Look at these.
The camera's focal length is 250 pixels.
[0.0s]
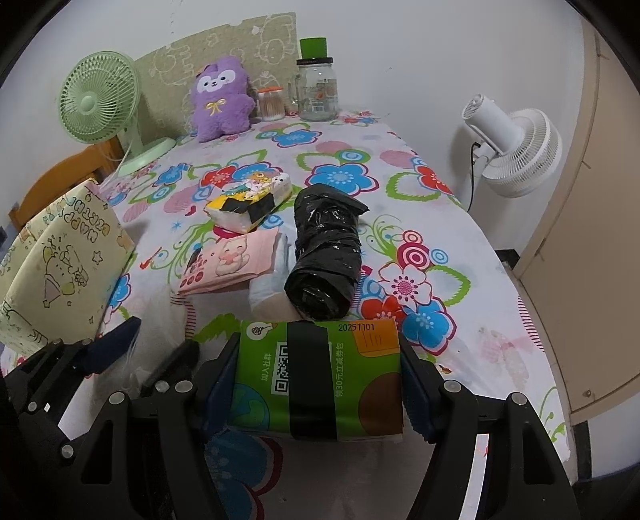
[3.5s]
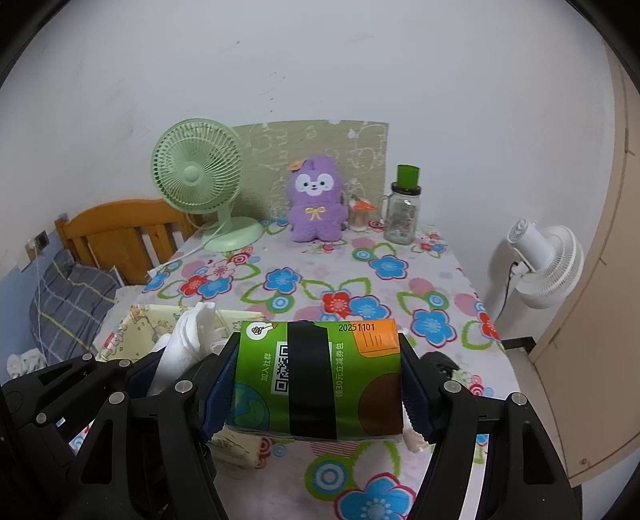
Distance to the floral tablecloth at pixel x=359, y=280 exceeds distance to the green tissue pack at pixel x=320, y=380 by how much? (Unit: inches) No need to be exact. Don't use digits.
Fifteen inches
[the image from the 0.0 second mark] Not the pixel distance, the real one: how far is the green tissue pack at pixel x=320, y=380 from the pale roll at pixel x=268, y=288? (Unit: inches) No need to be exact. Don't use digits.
Three inches
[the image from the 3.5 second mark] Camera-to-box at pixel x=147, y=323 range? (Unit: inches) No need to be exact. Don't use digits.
Eleven inches
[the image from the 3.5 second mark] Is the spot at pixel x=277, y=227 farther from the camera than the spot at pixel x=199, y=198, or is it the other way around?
The spot at pixel x=277, y=227
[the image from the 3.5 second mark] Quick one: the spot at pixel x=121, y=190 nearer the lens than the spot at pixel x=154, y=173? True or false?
False
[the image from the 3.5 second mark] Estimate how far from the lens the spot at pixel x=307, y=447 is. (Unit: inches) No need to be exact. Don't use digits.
Nine inches
